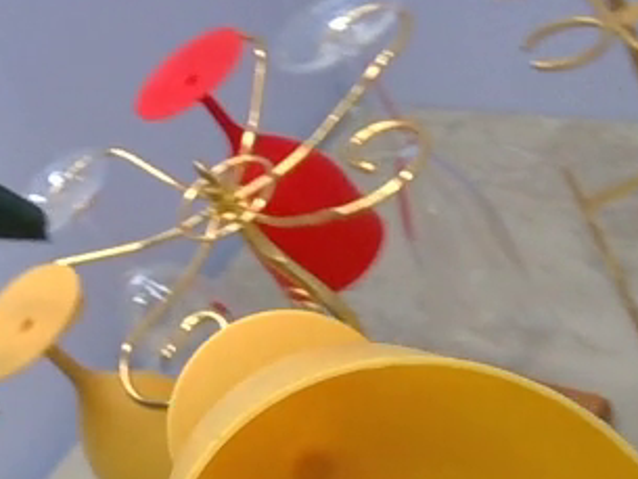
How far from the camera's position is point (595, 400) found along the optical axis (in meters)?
0.64

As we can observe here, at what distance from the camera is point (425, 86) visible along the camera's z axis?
1000 millimetres

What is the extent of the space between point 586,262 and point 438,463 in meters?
0.62

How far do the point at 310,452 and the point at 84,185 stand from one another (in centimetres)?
37.6

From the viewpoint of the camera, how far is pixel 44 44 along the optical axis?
33.11 inches

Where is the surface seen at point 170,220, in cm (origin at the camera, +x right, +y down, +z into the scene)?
(-16.1, -2.0, 96.9)

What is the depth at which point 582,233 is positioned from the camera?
0.78 metres

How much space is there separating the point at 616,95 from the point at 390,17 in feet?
1.49

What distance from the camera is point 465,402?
159 mm

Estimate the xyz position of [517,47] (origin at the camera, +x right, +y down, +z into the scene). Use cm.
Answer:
(17.3, -17.1, 87.2)

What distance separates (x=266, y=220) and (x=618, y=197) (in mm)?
373

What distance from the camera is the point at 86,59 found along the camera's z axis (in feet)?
2.86

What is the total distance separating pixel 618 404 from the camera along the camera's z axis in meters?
0.65

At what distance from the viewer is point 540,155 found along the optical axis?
869mm

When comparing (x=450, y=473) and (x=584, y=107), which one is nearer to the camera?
(x=450, y=473)

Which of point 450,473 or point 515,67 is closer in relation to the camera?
point 450,473

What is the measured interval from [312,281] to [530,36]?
1.409ft

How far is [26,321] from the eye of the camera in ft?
1.44

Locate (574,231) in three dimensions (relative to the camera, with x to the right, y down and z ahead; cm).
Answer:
(20.4, -0.5, 78.6)

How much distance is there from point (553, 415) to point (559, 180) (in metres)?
0.71
